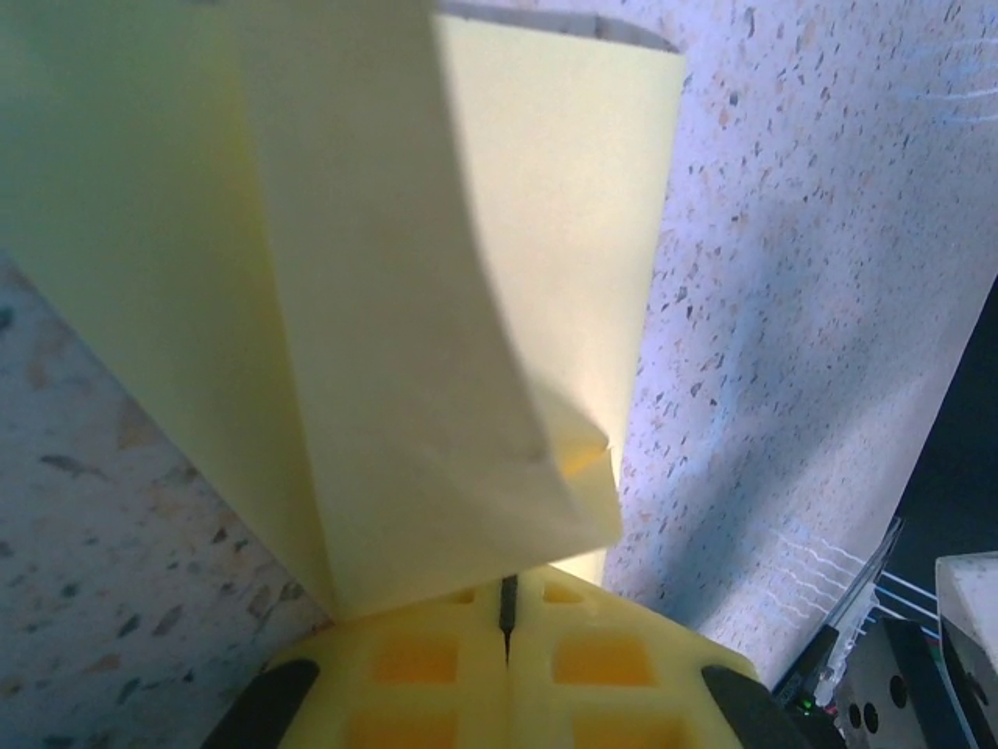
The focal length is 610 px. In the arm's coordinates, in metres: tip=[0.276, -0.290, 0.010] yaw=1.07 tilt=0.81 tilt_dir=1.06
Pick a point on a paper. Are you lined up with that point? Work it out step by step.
Paper: at (390, 312)
Where the gripper would land if it went straight down: (495, 587)
Gap right in the image ≈ -0.017 m
Gap up in the image ≈ 0.051 m
Image right, in the arm's axes = (cos(yaw), sin(yaw)) = (cos(1.07), sin(1.07)) = (0.480, 0.877)
Image up, in the arm's axes = (-sin(yaw), cos(yaw)) = (-0.877, 0.480)
Move = gap right × image right + gap up × image up = -0.017 × (0.480, 0.877) + 0.051 × (-0.877, 0.480) = (-0.053, 0.010) m
Target = tip + move = (0.276, -0.290) + (-0.053, 0.010) = (0.223, -0.280) m
Distance to move = √((-0.053)² + 0.010²) = 0.054 m
Lined up (within 0.02 m)? 0.054 ≥ 0.02, so no
